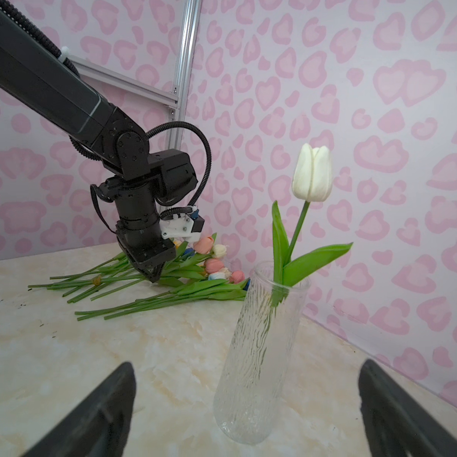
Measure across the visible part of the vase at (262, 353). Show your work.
True size ~ 7.0 cm
Edge pixels: (230, 346), (288, 360)
Apparent size = sqrt((288 - 230)**2 + (360 - 346)**2) = 60 px
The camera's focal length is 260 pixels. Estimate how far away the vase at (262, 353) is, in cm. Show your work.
Distance = focal length * true size / apparent size = 260 * 7.0 / 60 = 30.3 cm
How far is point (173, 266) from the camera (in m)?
0.58
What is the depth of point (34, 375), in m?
0.32
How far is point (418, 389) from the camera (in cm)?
47.0
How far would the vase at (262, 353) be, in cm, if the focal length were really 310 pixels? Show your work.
Distance = focal length * true size / apparent size = 310 * 7.0 / 60 = 36.2 cm
